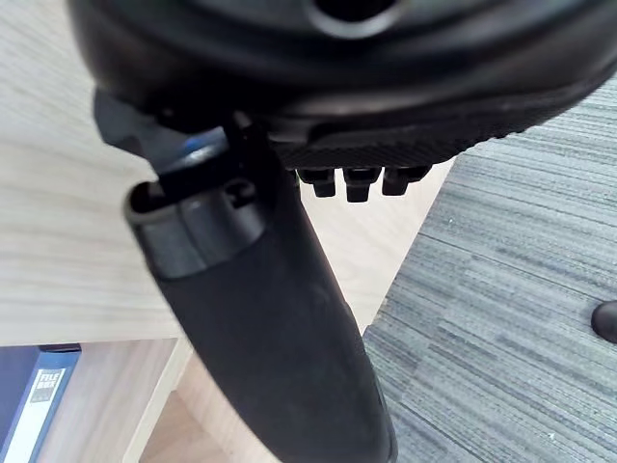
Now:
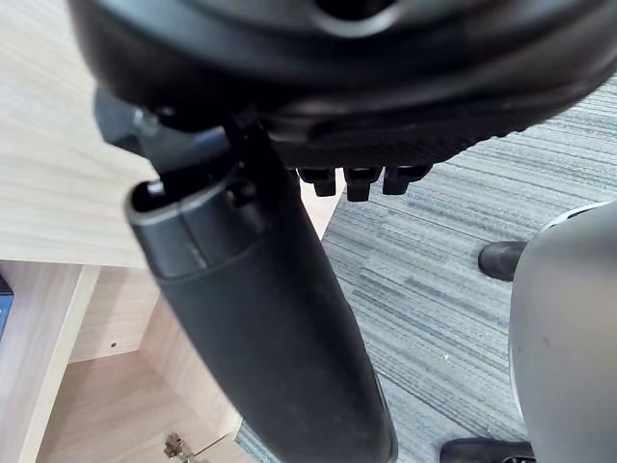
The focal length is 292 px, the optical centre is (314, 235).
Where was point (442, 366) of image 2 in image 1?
[547, 446]
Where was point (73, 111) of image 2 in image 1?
hidden
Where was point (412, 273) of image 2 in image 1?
[504, 330]
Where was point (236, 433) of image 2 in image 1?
out of view
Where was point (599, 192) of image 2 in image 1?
out of view
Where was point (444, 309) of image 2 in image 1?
[548, 377]
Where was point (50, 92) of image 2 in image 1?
hidden
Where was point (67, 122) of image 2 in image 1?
hidden
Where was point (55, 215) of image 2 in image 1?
hidden
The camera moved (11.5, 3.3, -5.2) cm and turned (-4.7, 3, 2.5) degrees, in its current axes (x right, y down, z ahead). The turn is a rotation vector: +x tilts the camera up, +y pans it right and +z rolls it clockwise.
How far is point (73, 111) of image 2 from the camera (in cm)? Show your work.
In image 1: hidden, so can't triangulate
Depth by eye ≈ 21.5 cm
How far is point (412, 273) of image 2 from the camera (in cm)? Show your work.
In image 1: (504, 330)
Lens distortion: small
Without the rotation = (504, 330) rotated by (4.7, -3, -2.5) degrees = (482, 294)
Parallax in x = 482 - 412 = 70 px
Pixels from centre = 482 - 314 = 168 px
Depth = (focal length × move right - pixels from centre × move ahead) / parallax = (292 × 11.5 - 168 × (-5.2)) / 70 = (3358 - (-873.6)) / 70 = 4231.6 / 70 = 60.5 cm
